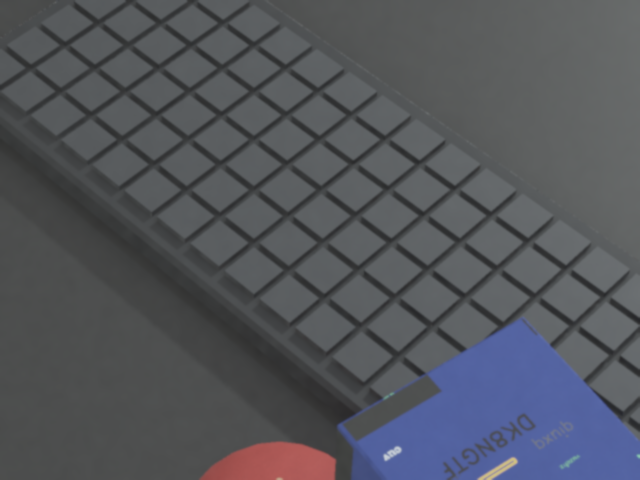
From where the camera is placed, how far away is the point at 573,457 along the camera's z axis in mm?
443

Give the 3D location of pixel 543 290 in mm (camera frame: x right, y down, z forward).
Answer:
(86, 19, 663)

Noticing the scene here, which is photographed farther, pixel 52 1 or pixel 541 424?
pixel 52 1

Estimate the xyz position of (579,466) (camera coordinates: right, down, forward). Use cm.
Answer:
(6.7, 5.8, 44.1)

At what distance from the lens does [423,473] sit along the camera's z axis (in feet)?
1.440

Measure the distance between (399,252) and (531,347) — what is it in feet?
0.684

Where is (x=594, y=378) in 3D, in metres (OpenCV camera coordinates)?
(0.102, 0.051, 0.639)

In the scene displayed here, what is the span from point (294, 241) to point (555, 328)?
0.106 meters

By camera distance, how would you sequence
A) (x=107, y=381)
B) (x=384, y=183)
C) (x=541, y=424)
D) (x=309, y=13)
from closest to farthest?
(x=541, y=424)
(x=107, y=381)
(x=384, y=183)
(x=309, y=13)

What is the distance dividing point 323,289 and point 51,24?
7.18 inches

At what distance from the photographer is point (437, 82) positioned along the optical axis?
2.458ft

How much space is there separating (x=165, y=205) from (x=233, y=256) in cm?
3.8

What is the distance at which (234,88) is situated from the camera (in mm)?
721

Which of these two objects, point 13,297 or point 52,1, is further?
point 52,1

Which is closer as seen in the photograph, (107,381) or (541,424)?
(541,424)

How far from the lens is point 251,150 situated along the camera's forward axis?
70.0cm

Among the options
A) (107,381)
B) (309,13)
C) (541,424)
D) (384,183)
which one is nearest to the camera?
(541,424)

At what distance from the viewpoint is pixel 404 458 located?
0.441 meters

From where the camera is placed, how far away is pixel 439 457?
1.450ft

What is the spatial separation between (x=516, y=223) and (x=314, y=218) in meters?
0.080

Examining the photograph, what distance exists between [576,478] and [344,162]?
280 millimetres

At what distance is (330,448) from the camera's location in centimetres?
63.3

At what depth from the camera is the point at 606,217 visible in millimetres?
705
